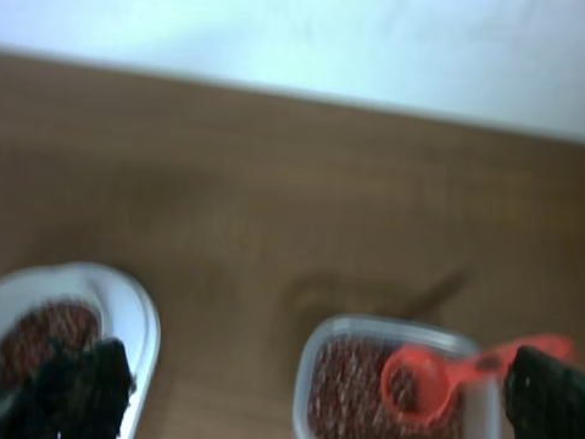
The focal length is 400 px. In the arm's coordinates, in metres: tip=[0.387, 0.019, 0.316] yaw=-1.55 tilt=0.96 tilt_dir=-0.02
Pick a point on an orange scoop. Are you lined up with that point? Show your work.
Orange scoop: at (441, 373)
Where the gripper would land if lowered straight down: (306, 421)
Offset right in the picture: about 0.119 m
Offset up in the picture: about 0.039 m
Picture right, in the arm's axes = (cos(yaw), sin(yaw)) = (cos(-1.55), sin(-1.55)) = (0.021, -1.000)
Picture up, in the arm's axes = (-sin(yaw), cos(yaw)) = (1.000, 0.021)
Move = offset right * picture right + offset up * picture up = 0.119 * (0.021, -1.000) + 0.039 * (1.000, 0.021) = (0.041, -0.118) m
Goal = tip + move = (0.387, 0.019) + (0.041, -0.118) = (0.428, -0.099) m
Distance to move = sqrt(0.041^2 + (-0.118)^2) = 0.125 m
Lined up (within 0.02 m)? 0.125 >= 0.02, so no
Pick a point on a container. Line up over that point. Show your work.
Container: at (397, 333)
Where the gripper would land if lowered straight down: (306, 421)
Offset right in the picture: about 0.080 m
Offset up in the picture: about 0.070 m
Picture right, in the arm's axes = (cos(yaw), sin(yaw)) = (cos(-1.55), sin(-1.55)) = (0.021, -1.000)
Picture up, in the arm's axes = (-sin(yaw), cos(yaw)) = (1.000, 0.021)
Move = offset right * picture right + offset up * picture up = 0.080 * (0.021, -1.000) + 0.070 * (1.000, 0.021) = (0.072, -0.079) m
Goal = tip + move = (0.387, 0.019) + (0.072, -0.079) = (0.459, -0.060) m
Distance to move = sqrt(0.072^2 + (-0.079)^2) = 0.107 m
Lined up to begin with (within 0.02 m)? 0.107 >= 0.02, so no
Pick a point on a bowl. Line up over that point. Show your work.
Bowl: at (35, 287)
Where the gripper would land if lowered straight down: (306, 421)
Offset right in the picture: about -0.245 m
Offset up in the picture: about 0.104 m
Picture right, in the arm's axes = (cos(yaw), sin(yaw)) = (cos(-1.55), sin(-1.55)) = (0.021, -1.000)
Picture up, in the arm's axes = (-sin(yaw), cos(yaw)) = (1.000, 0.021)
Move = offset right * picture right + offset up * picture up = -0.245 * (0.021, -1.000) + 0.104 * (1.000, 0.021) = (0.099, 0.247) m
Goal = tip + move = (0.387, 0.019) + (0.099, 0.247) = (0.486, 0.266) m
Distance to move = sqrt(0.099^2 + 0.247^2) = 0.266 m
Lined up to begin with (within 0.02 m)? 0.266 >= 0.02, so no
